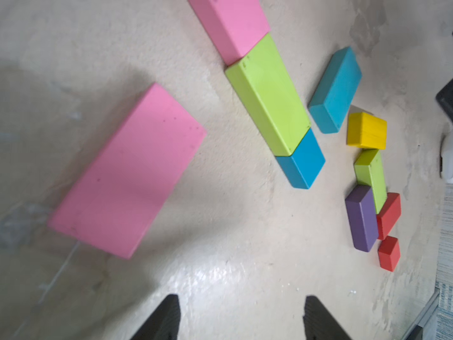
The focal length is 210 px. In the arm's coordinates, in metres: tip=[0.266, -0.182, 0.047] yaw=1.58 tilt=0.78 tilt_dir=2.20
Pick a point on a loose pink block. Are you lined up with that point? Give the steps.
Loose pink block: at (127, 172)
Going straight down, the gripper lands at: (211, 280)
Offset right in the image ≈ -0.042 m
Offset up in the image ≈ 0.055 m
Image right, in the arm's axes = (cos(yaw), sin(yaw)) = (cos(1.58), sin(1.58)) = (-0.009, 1.000)
Image up, in the arm's axes = (-sin(yaw), cos(yaw)) = (-1.000, -0.009)
Move = offset right · image right + offset up · image up = -0.042 · (-0.009, 1.000) + 0.055 · (-1.000, -0.009) = (-0.055, -0.042) m
New position = tip + move = (0.266, -0.182) + (-0.055, -0.042) = (0.211, -0.224) m
Distance to move = √((-0.055)² + (-0.042)²) = 0.069 m
Lined up (within 0.02 m)? 0.069 ≥ 0.02, so no
